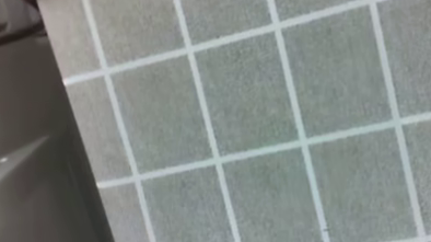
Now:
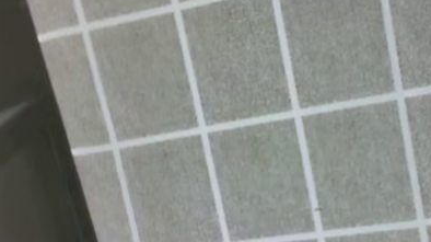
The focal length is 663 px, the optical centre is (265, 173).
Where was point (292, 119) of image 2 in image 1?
[299, 148]
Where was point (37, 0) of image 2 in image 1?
[62, 47]
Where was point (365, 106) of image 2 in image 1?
[366, 134]
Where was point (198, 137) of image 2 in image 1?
[213, 167]
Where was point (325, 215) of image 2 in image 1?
[333, 235]
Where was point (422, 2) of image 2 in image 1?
[414, 38]
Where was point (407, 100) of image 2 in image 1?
[404, 127]
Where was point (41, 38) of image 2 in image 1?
[66, 82]
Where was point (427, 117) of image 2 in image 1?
[423, 142]
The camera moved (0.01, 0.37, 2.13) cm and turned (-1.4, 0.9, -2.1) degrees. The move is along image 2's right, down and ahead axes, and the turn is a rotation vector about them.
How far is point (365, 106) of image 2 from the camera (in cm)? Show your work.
In image 1: (366, 134)
Lens distortion: small
With the camera's turn undone = (366, 134) rotated by (1.4, -0.9, 2.1) degrees = (357, 121)
Parallax in y = 121 - 106 = 15 px
Pixels from centre = 121 - 173 = -52 px
Depth = (focal length * move down - pixels from centre * move ahead) / parallax = (663 * 0.37 - (-52) * 2.13) / 15 = (245.31 - (-110.76)) / 15 = 356.07 / 15 = 23.7 cm
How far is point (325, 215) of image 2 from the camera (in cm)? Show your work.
In image 1: (333, 235)
Lens distortion: small
With the camera's turn undone = (333, 235) rotated by (1.4, -0.9, 2.1) degrees = (320, 221)
Parallax in y = 221 - 215 = 6 px, too small to triangulate
Depth by eye ≈ 25.8 cm
